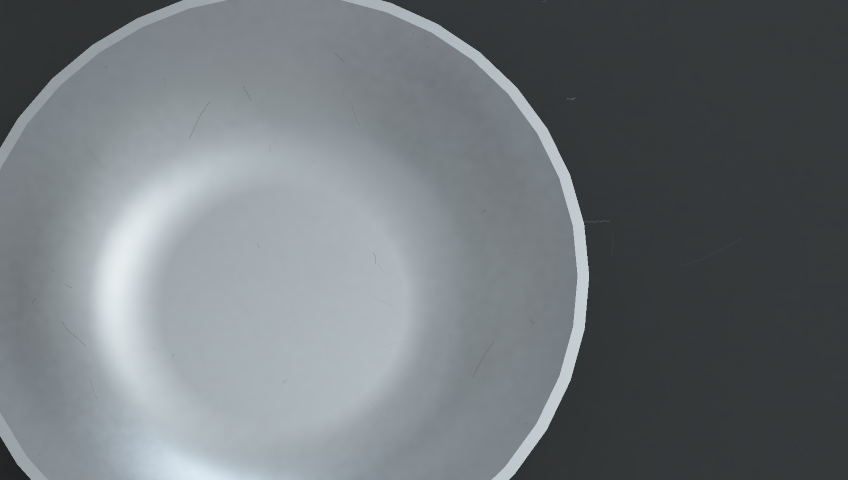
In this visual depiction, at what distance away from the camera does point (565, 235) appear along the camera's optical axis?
0.482 meters

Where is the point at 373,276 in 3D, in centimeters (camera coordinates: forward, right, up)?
(50.8, -1.4, -1.0)

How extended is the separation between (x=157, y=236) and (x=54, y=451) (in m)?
0.071

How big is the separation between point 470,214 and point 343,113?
46mm

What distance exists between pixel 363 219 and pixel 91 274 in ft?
0.250

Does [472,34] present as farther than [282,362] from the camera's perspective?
Yes

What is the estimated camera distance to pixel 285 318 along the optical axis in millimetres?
504

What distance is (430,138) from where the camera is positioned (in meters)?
0.510

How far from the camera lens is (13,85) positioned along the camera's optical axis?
1.738ft

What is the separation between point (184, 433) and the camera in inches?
19.44

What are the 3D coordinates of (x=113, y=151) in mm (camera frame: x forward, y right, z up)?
(507, -86, 24)

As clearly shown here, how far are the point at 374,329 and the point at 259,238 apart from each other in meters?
0.041

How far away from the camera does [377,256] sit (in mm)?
509

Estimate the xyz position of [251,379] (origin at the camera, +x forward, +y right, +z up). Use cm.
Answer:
(49.9, -4.7, -3.8)

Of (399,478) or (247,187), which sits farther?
(247,187)

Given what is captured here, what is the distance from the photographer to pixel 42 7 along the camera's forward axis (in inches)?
21.16

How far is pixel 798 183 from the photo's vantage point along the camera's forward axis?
52.0 cm

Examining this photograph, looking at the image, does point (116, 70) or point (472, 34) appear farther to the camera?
point (472, 34)

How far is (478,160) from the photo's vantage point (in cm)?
50.4

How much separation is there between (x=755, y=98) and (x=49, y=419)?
0.712 ft
